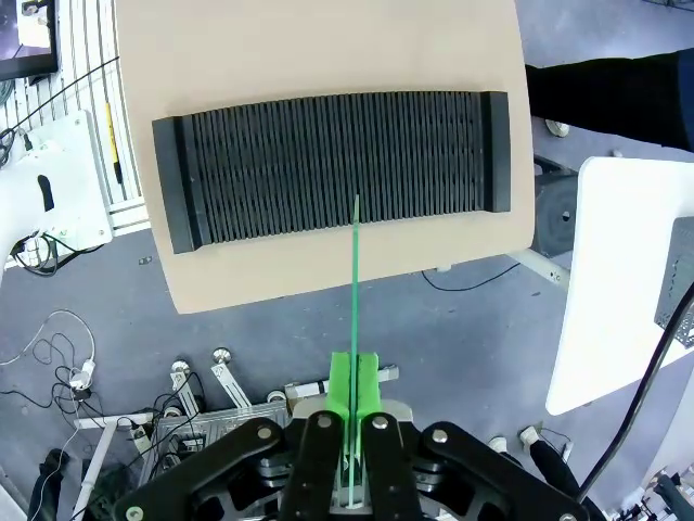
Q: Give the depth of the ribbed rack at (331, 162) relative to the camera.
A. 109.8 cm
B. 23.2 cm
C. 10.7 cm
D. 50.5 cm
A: D
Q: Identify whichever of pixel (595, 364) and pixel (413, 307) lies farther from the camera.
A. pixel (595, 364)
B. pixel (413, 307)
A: B
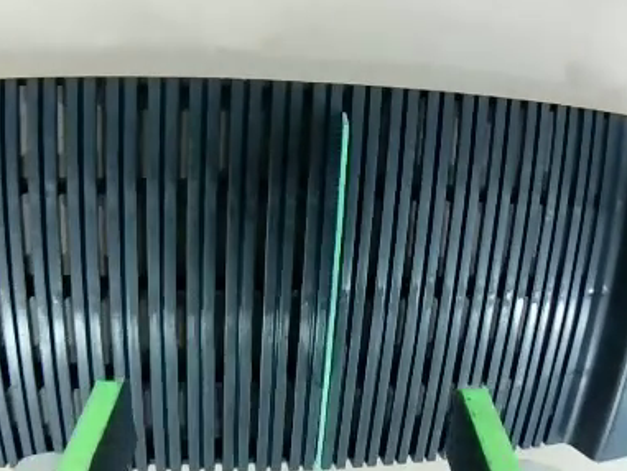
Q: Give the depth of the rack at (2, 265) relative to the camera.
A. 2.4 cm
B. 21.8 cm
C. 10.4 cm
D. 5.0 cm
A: B
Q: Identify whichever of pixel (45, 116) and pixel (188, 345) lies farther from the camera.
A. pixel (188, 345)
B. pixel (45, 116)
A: A
